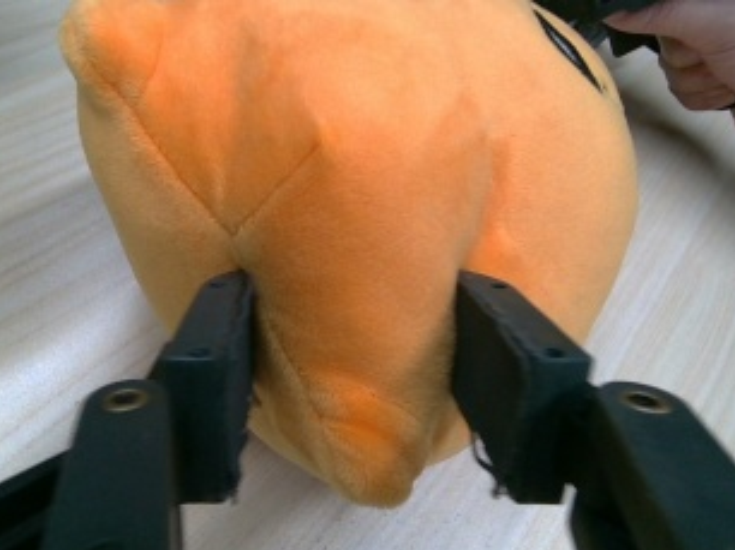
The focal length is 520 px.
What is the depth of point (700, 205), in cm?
28.4
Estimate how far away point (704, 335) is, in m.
0.23
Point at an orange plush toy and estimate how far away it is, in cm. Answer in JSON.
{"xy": [354, 181], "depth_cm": 8.0}
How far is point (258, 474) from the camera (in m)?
0.15
